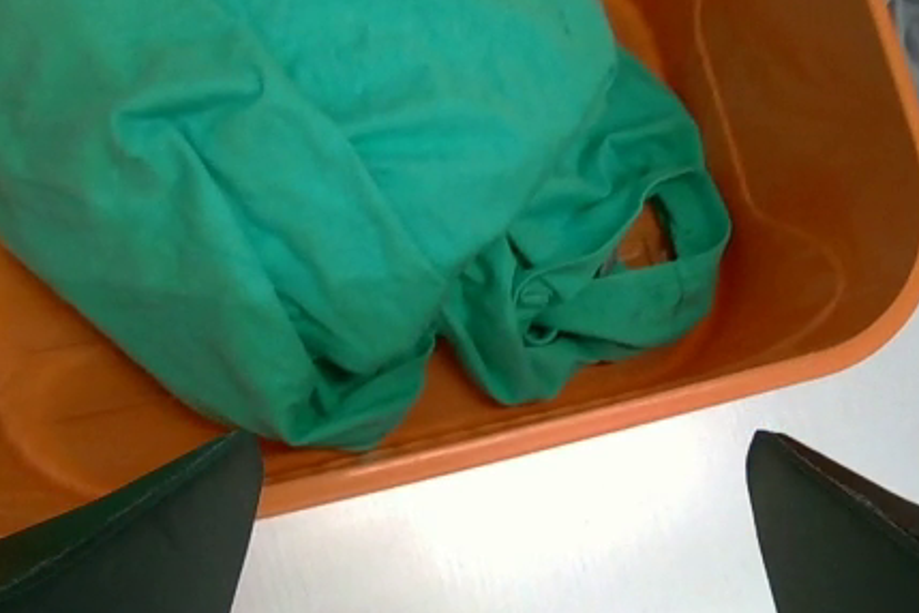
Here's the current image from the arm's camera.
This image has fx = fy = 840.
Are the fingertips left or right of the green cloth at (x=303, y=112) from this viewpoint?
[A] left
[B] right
B
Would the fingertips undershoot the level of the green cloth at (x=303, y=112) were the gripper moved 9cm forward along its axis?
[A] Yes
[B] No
A
